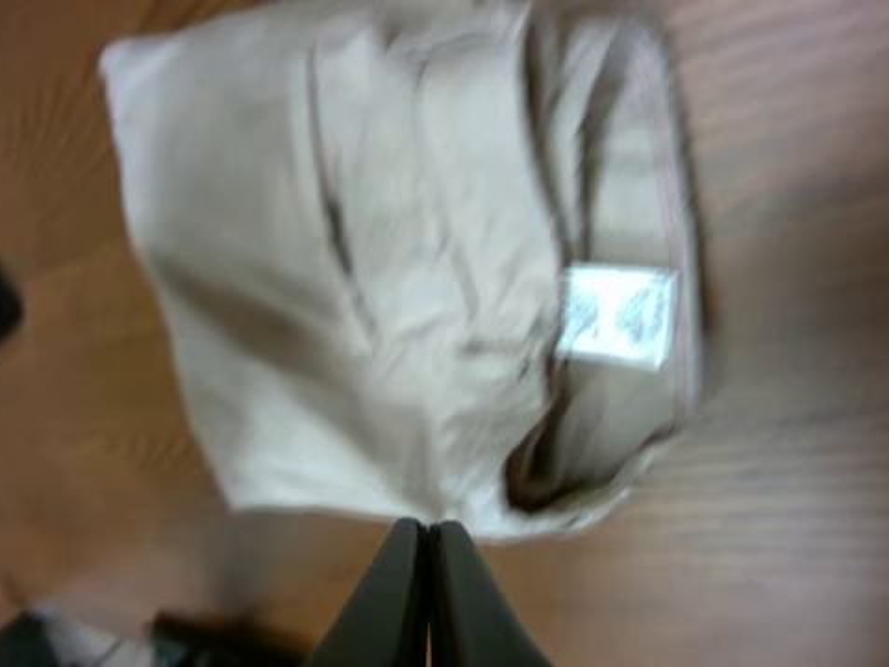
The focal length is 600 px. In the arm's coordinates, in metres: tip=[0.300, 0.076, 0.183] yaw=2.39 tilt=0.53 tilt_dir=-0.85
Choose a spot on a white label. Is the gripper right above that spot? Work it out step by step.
White label: pixel (619, 297)
Going straight down, the gripper lands at: (648, 280)
Error right in the image ≈ -0.010 m
Error up in the image ≈ -0.008 m
Image right, in the arm's axes = (cos(yaw), sin(yaw)) = (cos(2.39), sin(2.39)) = (-0.731, 0.683)
Image up, in the arm's axes = (-sin(yaw), cos(yaw)) = (-0.683, -0.731)
Move = error right * image right + error up * image up = -0.010 * (-0.731, 0.683) + (-0.008) * (-0.683, -0.731) = (0.013, -0.001) m
New position = tip + move = (0.300, 0.076) + (0.013, -0.001) = (0.313, 0.075) m
Distance to move = sqrt(0.013^2 + (-0.001)^2) = 0.013 m
Lined up (within 0.02 m)? 0.013 < 0.02, so yes
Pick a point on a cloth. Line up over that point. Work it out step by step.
Cloth: pixel (391, 154)
Going straight down, the gripper lands at: (648, 280)
Error right in the image ≈ -0.112 m
Error up in the image ≈ 0.042 m
Image right, in the arm's axes = (cos(yaw), sin(yaw)) = (cos(2.39), sin(2.39)) = (-0.731, 0.683)
Image up, in the arm's axes = (-sin(yaw), cos(yaw)) = (-0.683, -0.731)
Move = error right * image right + error up * image up = -0.112 * (-0.731, 0.683) + 0.042 * (-0.683, -0.731) = (0.053, -0.107) m
New position = tip + move = (0.300, 0.076) + (0.053, -0.107) = (0.353, -0.031) m
Distance to move = sqrt(0.053^2 + (-0.107)^2) = 0.119 m
Lined up before moving (within 0.02 m)? 0.119 >= 0.02, so no
